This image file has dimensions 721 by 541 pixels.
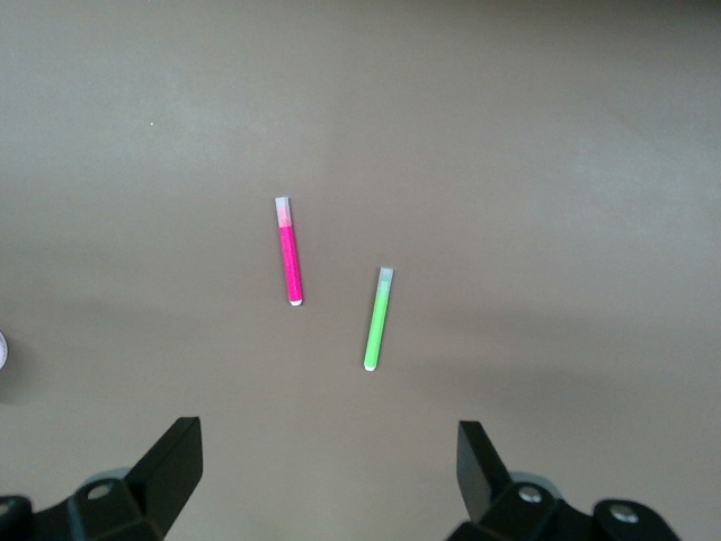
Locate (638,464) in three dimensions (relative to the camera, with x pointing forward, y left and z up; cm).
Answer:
(58.0, -37.0, -25.9)

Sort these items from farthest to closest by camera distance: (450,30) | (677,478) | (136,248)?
1. (677,478)
2. (136,248)
3. (450,30)

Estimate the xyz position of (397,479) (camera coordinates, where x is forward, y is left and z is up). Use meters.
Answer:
(0.587, -0.046, -0.281)

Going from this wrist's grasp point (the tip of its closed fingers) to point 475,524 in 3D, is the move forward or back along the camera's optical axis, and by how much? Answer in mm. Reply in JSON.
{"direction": "back", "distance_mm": 74}

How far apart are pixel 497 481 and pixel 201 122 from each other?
516 mm

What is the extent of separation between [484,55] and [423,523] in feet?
2.00

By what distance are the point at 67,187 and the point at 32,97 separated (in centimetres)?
10.9

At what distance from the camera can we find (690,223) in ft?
1.74

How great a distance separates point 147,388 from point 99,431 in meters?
0.09

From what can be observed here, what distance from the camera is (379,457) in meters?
0.58

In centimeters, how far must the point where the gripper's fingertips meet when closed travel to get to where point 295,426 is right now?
44.4

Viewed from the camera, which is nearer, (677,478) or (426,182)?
(426,182)

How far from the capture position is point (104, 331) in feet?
1.82

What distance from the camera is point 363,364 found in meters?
0.56

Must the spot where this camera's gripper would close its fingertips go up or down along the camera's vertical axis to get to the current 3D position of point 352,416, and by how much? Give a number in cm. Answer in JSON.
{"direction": "down", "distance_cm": 13.0}

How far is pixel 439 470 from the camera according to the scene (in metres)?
0.58

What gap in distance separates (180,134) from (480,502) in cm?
52.1

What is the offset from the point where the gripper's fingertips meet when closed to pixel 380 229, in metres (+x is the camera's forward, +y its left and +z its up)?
(0.369, -0.031, 0.112)

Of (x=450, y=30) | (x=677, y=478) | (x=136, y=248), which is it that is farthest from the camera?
(x=677, y=478)

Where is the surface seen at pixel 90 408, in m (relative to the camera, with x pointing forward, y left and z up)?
(0.574, 0.362, -0.181)

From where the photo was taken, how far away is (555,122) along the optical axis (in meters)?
0.51

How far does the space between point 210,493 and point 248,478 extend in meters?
0.06

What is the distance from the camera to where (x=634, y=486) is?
0.59m

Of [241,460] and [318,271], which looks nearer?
[318,271]

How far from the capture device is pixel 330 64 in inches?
19.82

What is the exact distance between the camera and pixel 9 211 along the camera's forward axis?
1.748 ft
